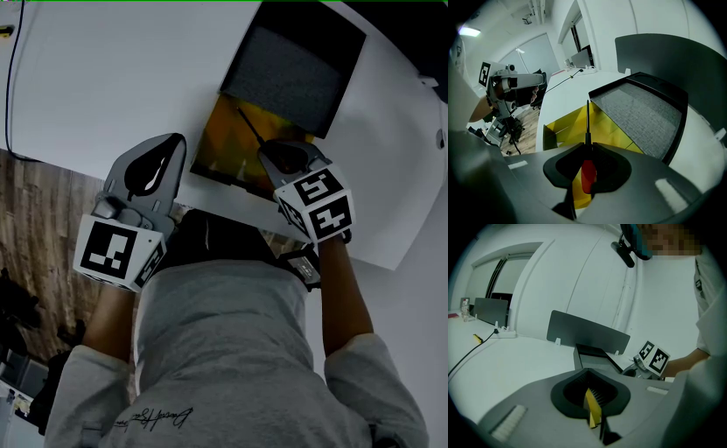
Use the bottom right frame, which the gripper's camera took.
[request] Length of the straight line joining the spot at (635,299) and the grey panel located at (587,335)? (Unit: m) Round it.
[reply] Around 0.79 metres
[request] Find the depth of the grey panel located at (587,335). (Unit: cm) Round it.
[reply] Around 54 centimetres
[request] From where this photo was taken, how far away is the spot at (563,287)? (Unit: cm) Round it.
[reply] Around 50 centimetres
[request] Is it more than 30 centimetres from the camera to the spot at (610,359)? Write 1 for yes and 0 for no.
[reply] 1
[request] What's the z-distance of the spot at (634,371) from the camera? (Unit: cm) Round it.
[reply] Around 18 centimetres
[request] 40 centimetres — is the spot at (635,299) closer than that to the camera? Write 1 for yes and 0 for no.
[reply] 0
